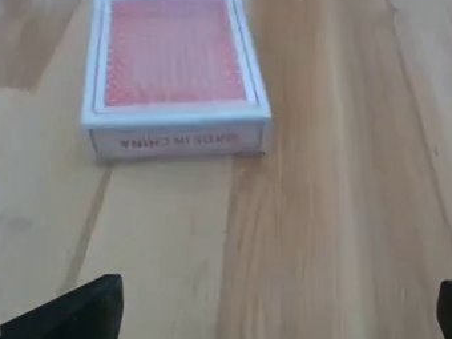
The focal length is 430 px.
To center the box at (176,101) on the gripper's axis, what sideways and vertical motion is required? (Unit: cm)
left 3.5 centimeters, up 4.1 centimeters
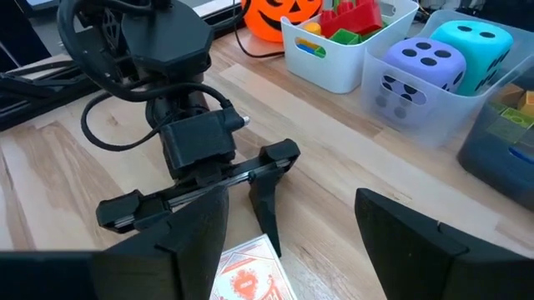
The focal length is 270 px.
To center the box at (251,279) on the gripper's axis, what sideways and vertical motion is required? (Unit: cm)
left 2.5 centimeters, down 13.1 centimeters
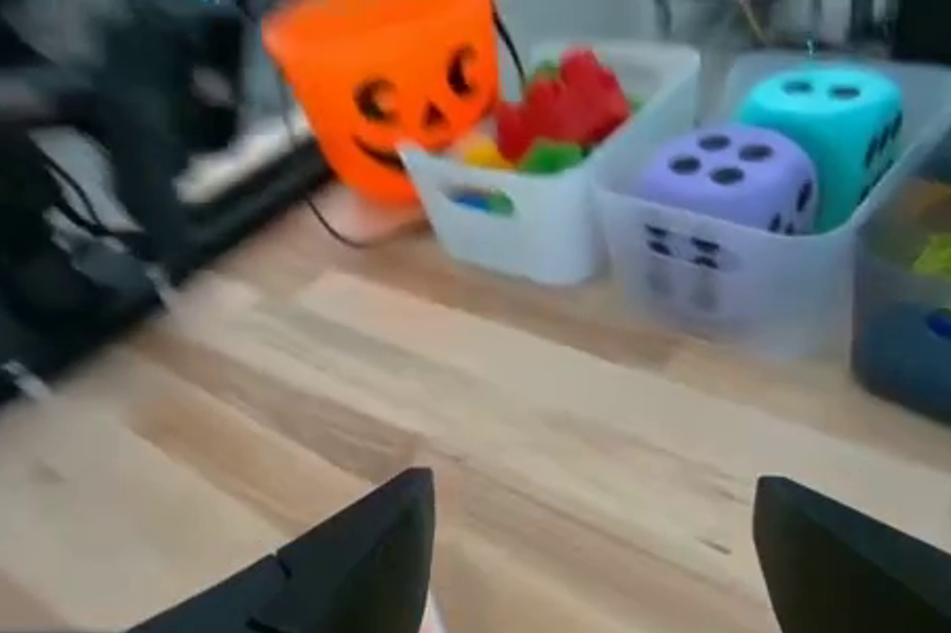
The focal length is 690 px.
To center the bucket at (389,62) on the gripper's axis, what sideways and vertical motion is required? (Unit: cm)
left 11.0 centimeters, up 9.6 centimeters
